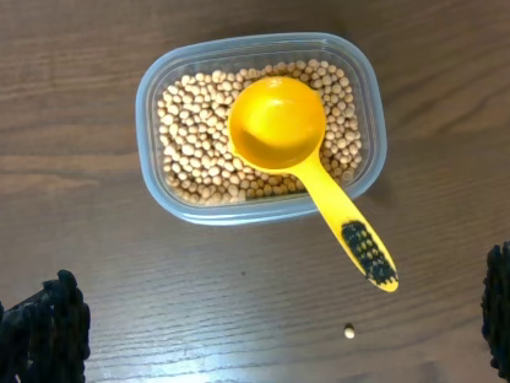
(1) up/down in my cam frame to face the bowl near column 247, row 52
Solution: up
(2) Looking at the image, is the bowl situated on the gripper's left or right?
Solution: left
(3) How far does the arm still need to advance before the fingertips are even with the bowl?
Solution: 8.0 inches
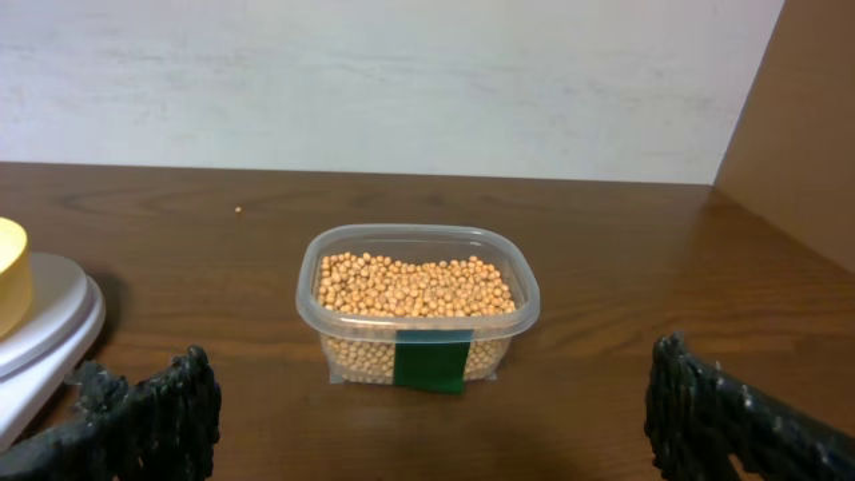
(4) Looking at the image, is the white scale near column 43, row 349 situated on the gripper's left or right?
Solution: left
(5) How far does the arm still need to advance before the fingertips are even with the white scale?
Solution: 5.5 inches
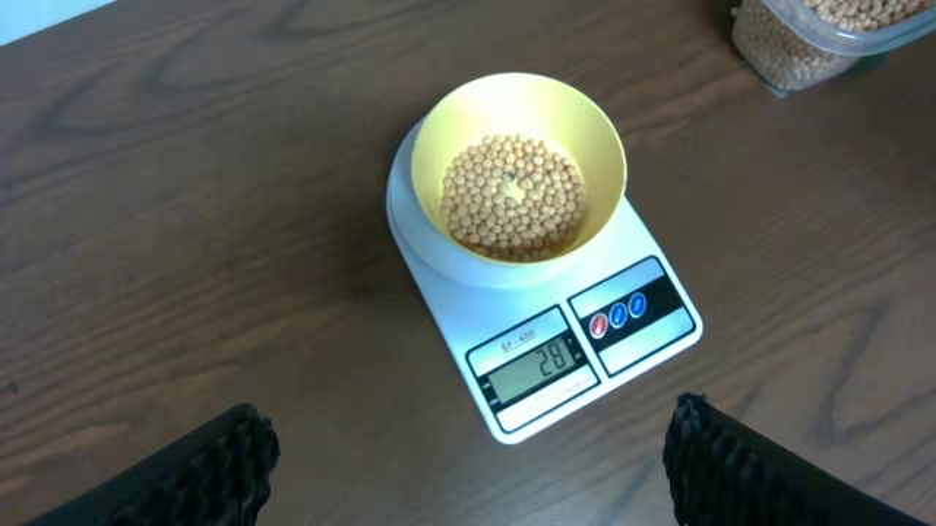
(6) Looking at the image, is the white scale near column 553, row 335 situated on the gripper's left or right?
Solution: right
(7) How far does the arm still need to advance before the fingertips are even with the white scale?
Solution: 6.9 inches
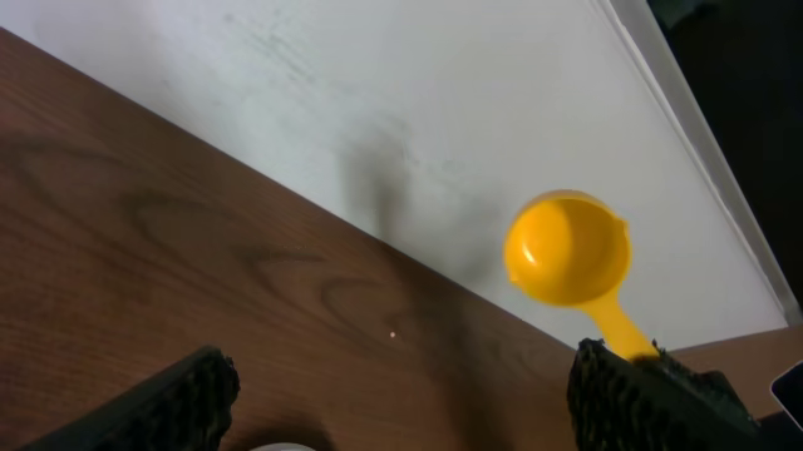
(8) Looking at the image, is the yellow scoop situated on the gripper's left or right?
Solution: right
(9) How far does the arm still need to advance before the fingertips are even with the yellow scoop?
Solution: 5.2 inches
